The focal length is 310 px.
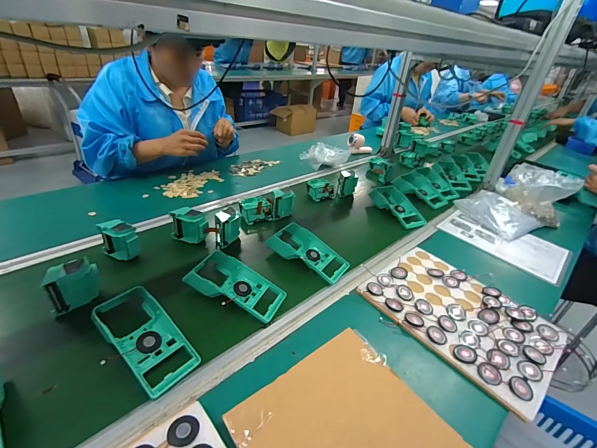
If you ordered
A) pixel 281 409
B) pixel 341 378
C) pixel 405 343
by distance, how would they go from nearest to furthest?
pixel 281 409 → pixel 341 378 → pixel 405 343

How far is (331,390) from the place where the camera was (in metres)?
0.460

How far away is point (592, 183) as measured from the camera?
113.7 centimetres

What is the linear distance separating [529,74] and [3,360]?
1464 millimetres

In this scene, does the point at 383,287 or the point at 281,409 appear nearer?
the point at 281,409

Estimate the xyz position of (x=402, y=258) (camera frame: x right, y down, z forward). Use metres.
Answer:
(0.251, 0.082, 0.738)

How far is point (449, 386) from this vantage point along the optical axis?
1.589 ft

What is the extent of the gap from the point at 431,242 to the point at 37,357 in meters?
0.917

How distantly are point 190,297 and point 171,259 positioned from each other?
7.39 inches

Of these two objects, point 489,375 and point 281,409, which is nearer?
point 281,409

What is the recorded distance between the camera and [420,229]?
0.909 meters

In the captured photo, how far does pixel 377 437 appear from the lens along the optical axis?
0.419 m

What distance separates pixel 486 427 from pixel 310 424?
0.830 feet

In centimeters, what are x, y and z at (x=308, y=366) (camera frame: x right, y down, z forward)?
(1.5, 22.3, 47.8)

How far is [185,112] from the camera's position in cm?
108.0

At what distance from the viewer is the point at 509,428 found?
0.797 metres

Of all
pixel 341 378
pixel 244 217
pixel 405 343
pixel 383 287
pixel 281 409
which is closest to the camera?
pixel 281 409

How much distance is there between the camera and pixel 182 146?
3.145 feet

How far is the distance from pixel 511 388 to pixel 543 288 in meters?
0.389

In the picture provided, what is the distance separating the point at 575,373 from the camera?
59.41 inches

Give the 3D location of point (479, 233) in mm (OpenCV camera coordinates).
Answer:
(546, 28, 921)

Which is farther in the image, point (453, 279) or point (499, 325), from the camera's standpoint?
point (453, 279)

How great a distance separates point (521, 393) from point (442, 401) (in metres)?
0.129
